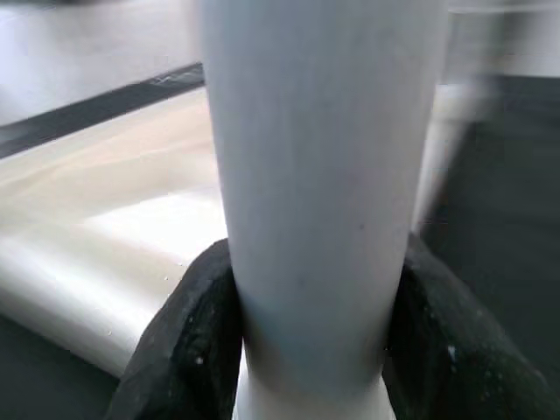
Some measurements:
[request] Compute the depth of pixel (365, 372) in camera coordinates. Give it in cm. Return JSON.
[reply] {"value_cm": 7.2}
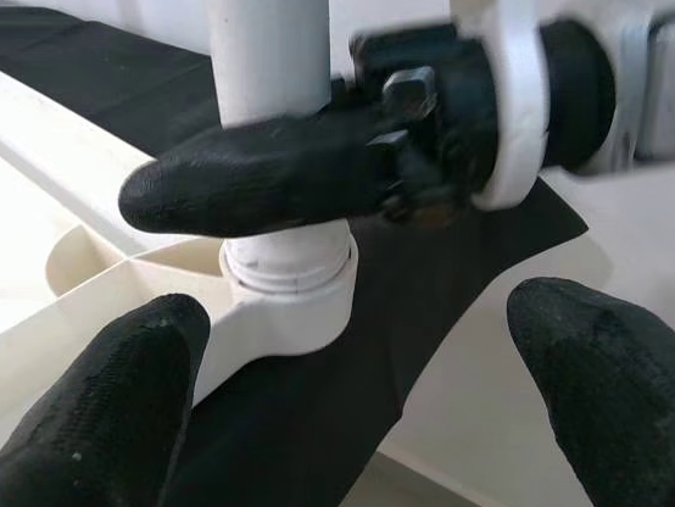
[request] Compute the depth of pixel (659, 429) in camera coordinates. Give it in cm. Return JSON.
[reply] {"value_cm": 6.3}
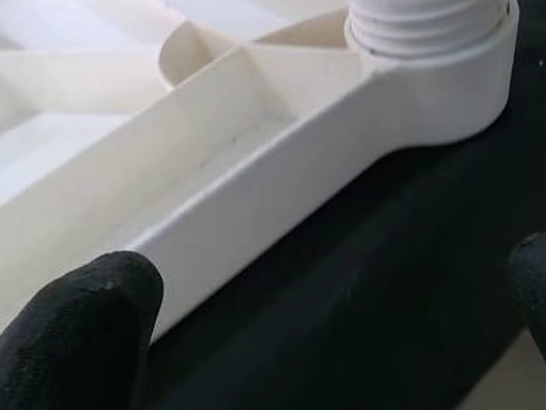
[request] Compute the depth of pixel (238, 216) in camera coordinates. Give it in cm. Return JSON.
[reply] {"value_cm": 14.1}
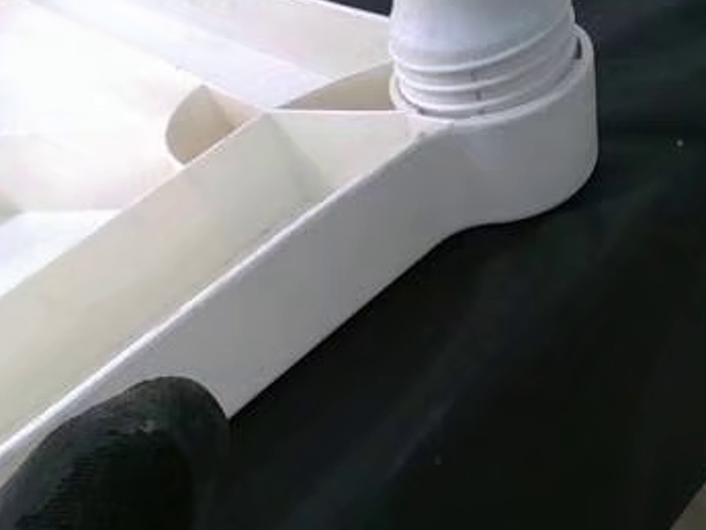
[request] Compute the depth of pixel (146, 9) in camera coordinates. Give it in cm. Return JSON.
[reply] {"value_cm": 34.1}
